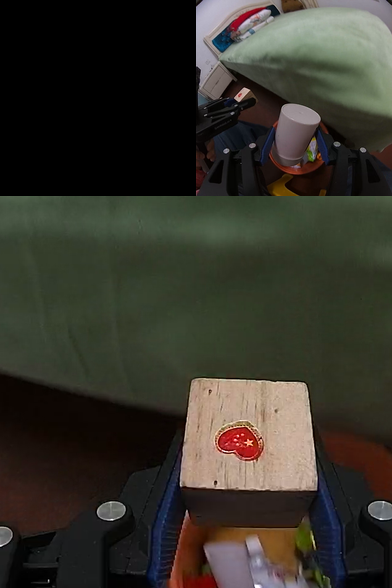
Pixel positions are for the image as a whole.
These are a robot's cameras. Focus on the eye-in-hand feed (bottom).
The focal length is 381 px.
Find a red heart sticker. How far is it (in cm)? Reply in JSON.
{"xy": [241, 443], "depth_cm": 9.7}
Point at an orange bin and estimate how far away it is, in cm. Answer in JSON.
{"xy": [388, 485], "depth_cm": 34.1}
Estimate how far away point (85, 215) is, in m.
0.191
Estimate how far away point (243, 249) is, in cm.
19.6
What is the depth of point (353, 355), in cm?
24.3
